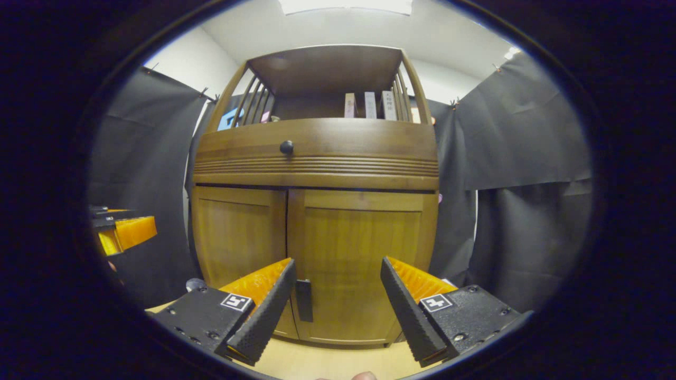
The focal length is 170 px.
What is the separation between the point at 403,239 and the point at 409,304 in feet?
0.710

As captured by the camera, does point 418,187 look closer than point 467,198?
Yes

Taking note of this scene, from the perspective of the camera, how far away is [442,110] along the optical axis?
963 mm

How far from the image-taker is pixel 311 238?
283 mm

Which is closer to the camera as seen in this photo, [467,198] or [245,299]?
[245,299]

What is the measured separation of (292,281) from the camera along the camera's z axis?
128 millimetres

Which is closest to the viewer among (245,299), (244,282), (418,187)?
(245,299)

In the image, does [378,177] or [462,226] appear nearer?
[378,177]

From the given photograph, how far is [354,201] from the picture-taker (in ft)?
0.911

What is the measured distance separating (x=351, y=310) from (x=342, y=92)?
921 mm

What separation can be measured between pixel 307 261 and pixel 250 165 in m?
0.229

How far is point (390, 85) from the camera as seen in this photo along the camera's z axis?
1.937 ft

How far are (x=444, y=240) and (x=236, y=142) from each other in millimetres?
1132

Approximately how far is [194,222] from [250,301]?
0.373 metres

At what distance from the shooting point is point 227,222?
11.51 inches

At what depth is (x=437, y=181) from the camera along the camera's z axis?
0.869ft

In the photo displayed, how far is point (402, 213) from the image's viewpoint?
10.73 inches

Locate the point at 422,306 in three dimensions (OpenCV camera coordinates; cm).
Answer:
(4.3, 6.6, 6.1)

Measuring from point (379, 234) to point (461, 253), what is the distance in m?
0.978

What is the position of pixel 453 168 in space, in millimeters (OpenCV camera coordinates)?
(728, -183, 896)

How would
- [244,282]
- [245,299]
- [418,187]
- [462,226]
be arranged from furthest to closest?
[462,226], [418,187], [244,282], [245,299]

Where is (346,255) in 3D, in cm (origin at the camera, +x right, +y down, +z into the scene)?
(1.4, 12.2, 27.8)

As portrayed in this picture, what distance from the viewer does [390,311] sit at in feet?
0.875
